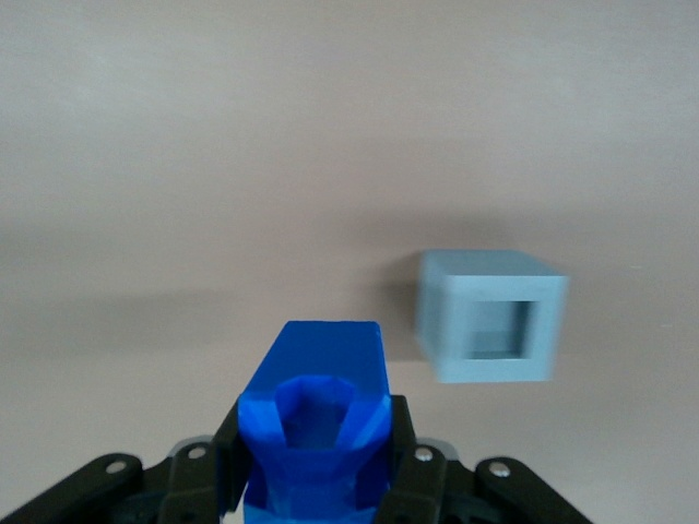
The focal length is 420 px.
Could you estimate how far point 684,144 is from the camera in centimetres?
38.2

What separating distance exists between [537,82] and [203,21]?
0.907 ft

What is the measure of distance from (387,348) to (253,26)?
0.302 metres

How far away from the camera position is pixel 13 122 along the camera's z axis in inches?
12.91

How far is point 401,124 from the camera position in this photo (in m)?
0.355

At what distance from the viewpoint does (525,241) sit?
0.394m

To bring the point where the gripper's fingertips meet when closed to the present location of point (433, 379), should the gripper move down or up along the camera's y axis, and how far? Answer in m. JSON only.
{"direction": "down", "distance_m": 0.065}

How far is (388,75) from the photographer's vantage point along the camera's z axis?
13.54 inches

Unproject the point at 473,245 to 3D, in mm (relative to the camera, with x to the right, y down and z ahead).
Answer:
(110, -16, 391)

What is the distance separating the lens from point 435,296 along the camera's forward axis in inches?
13.92

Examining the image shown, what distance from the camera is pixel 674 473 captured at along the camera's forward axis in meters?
0.488

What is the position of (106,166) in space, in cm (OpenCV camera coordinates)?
(-20.4, -7.9, 34.3)

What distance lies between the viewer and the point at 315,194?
36.5cm

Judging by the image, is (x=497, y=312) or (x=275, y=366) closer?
(x=275, y=366)

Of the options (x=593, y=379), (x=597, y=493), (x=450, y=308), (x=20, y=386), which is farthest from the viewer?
(x=597, y=493)

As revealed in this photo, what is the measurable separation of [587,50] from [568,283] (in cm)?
20.8

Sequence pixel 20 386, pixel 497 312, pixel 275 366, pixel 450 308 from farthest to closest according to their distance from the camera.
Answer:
pixel 20 386 → pixel 497 312 → pixel 450 308 → pixel 275 366

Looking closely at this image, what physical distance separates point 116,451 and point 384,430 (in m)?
0.401

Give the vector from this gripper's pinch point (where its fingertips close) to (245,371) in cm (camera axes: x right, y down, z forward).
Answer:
(-9.5, 5.1, 24.8)

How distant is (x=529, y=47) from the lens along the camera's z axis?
348mm

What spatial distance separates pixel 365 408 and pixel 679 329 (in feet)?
1.495

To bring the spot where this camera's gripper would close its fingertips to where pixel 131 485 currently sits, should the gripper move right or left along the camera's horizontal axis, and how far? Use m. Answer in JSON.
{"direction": "left", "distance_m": 0.043}

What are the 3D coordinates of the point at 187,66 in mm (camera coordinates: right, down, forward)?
(-131, -155, 328)

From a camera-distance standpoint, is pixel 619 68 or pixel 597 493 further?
pixel 597 493

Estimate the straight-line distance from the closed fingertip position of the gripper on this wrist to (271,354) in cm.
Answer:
3.0

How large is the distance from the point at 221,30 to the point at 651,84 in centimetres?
36.7

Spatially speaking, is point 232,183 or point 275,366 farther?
point 232,183
